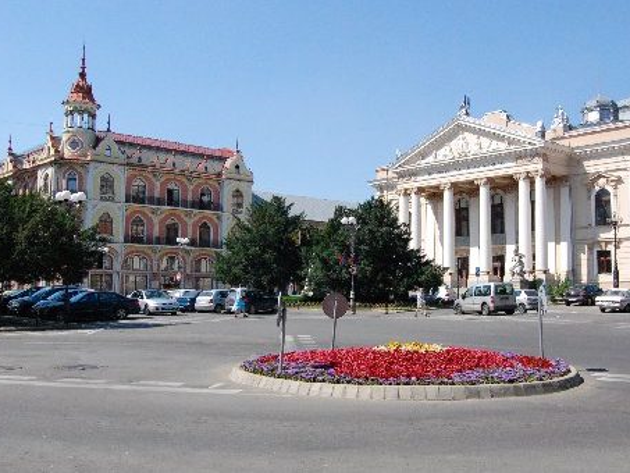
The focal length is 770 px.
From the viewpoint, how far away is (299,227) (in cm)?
6884

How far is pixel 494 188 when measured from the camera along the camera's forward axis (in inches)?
3013

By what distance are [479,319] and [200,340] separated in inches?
743

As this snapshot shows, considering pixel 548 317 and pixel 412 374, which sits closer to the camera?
pixel 412 374

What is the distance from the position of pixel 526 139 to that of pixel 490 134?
176 inches

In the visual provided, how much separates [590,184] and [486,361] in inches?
2377

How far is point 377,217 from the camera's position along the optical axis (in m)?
56.4

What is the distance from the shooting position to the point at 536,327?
31604 millimetres

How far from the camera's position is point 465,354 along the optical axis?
14767 millimetres

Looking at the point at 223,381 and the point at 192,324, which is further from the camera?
the point at 192,324

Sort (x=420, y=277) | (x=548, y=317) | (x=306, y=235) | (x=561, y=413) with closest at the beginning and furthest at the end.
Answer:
1. (x=561, y=413)
2. (x=548, y=317)
3. (x=420, y=277)
4. (x=306, y=235)

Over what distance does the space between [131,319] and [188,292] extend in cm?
1215

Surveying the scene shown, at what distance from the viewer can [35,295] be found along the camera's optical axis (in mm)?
42277

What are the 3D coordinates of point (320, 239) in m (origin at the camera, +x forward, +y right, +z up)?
(59.15, 0.44, -0.27)

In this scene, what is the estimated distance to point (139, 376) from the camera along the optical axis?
15.3 m

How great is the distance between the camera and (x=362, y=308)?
53.3 metres

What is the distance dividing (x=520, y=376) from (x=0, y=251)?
83.5 ft

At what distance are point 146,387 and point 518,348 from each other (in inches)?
458

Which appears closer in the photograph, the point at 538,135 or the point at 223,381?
the point at 223,381

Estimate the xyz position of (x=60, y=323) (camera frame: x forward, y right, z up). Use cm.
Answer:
(3413, -1110, -380)

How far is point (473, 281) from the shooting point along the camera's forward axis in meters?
75.2

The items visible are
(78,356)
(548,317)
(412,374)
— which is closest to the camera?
(412,374)

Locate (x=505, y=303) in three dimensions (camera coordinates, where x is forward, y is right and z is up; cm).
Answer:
(4523, 1125, -398)
